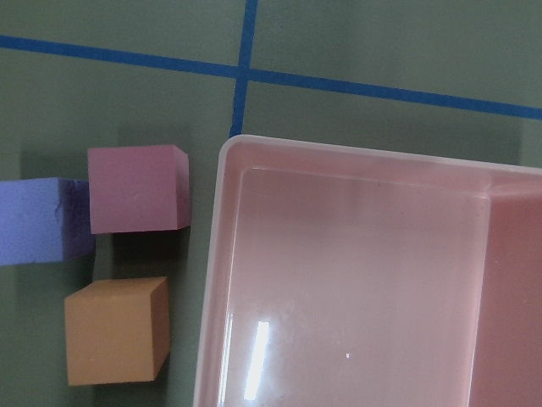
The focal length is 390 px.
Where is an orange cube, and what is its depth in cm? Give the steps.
Position in the image: (117, 318)
Opposite edges: (115, 280), (120, 382)
Span in pixels = sqrt((120 - 115)^2 + (382 - 280)^2) = 102 px
Physical span: about 7.8 cm
Distance = focal length * physical span / span in pixels = 390 * 7.8 / 102 = 29.8 cm
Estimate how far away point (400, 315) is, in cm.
34.8
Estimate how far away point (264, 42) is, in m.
0.34
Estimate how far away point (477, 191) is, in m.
0.34
